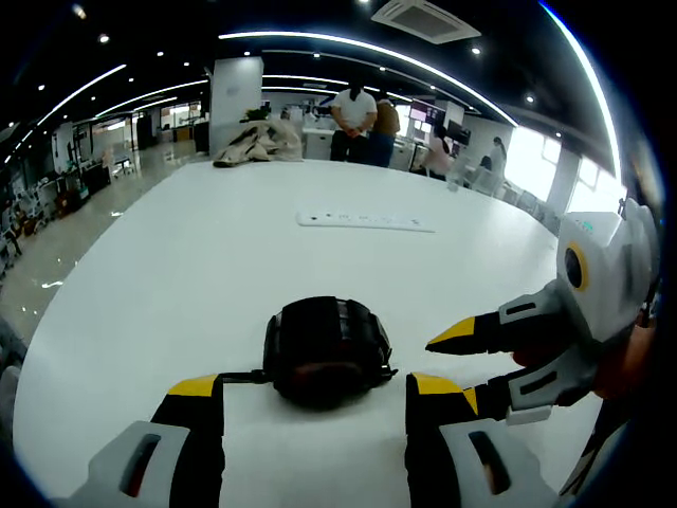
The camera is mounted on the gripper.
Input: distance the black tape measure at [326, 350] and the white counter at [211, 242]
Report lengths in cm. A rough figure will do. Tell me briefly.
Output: I get 28 cm.
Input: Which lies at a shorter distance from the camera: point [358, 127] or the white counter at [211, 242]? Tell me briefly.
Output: The white counter at [211, 242].
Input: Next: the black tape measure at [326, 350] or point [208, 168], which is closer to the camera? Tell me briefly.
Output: The black tape measure at [326, 350].
